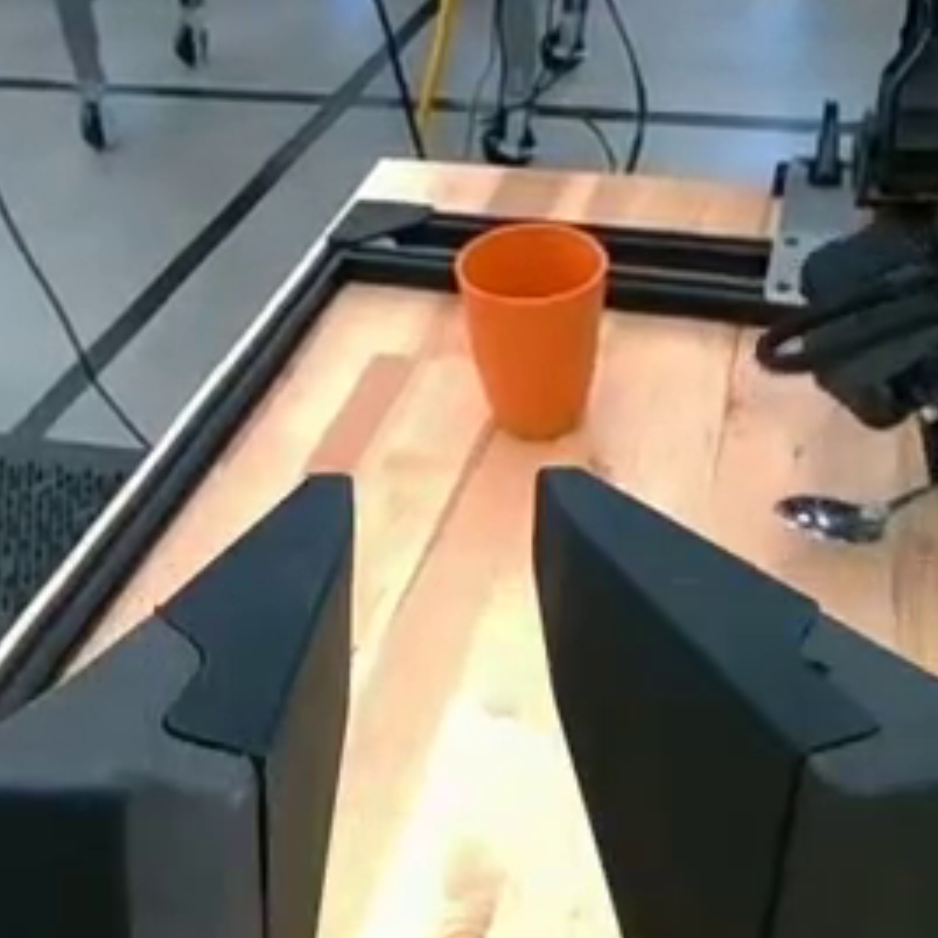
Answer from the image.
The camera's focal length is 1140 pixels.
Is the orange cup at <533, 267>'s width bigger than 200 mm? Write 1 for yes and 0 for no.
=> 0
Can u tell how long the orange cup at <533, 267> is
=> 120 mm
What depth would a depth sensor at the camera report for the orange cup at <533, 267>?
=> 642 mm
